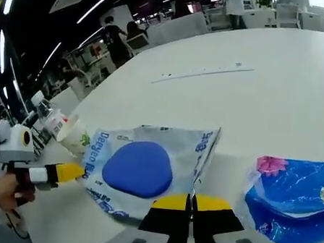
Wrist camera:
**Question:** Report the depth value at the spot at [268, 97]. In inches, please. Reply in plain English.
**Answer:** In camera coordinates, the spot at [268, 97] has a depth of 8.2in.

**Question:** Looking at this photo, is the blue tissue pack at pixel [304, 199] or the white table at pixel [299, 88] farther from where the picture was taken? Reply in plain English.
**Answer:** Of the blue tissue pack at pixel [304, 199] and the white table at pixel [299, 88], the camera is farther from the white table.

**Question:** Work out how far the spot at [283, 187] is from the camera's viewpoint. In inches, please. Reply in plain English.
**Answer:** The scene depth at the spot at [283, 187] is 3.9in.

